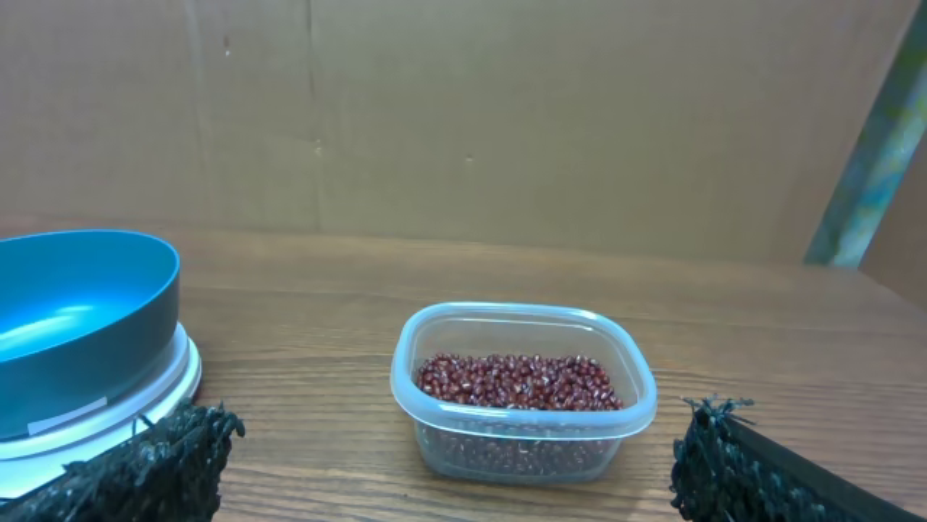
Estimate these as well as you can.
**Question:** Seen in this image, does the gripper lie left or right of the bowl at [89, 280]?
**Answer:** Right.

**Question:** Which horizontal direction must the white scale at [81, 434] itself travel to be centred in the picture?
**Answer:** Right.

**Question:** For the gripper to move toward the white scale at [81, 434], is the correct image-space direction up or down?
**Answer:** Down.

